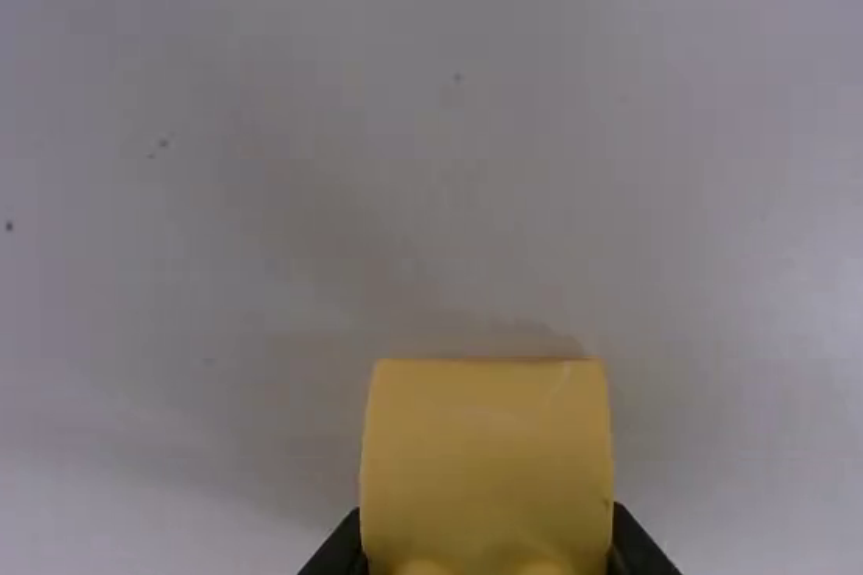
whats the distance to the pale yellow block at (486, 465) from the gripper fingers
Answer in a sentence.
The pale yellow block at (486, 465) lies roughly 24 millimetres from the fingertips.

